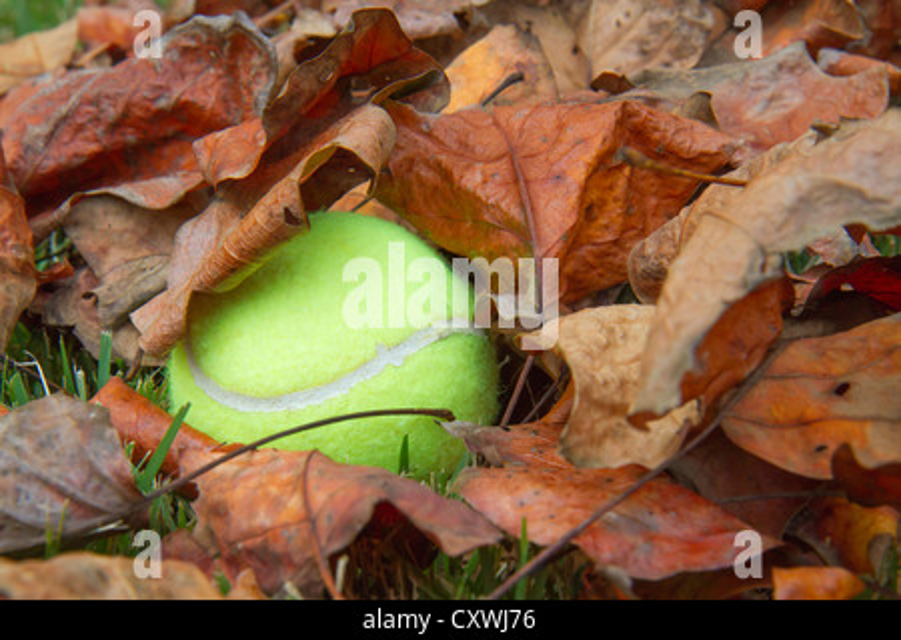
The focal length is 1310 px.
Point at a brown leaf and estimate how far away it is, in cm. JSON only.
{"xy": [543, 183], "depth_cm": 29.8}
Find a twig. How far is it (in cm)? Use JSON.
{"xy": [231, 457], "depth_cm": 24.7}
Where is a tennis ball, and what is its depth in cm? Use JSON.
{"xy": [341, 349], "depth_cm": 27.1}
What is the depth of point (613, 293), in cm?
31.1
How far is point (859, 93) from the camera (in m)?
0.340
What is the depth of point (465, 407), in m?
0.282
